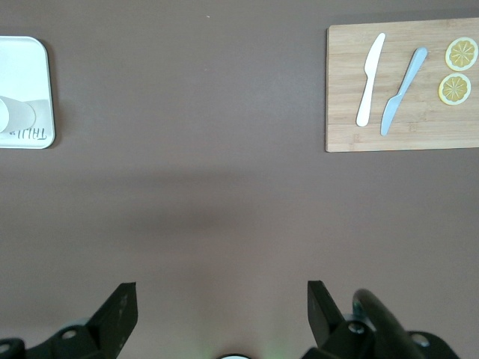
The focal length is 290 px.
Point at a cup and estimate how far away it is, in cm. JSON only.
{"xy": [17, 114], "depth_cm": 59.6}
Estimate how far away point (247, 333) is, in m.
0.675
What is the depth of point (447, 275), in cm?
63.4
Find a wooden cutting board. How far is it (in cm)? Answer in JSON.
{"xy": [424, 123], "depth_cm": 57.0}
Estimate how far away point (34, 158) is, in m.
0.618
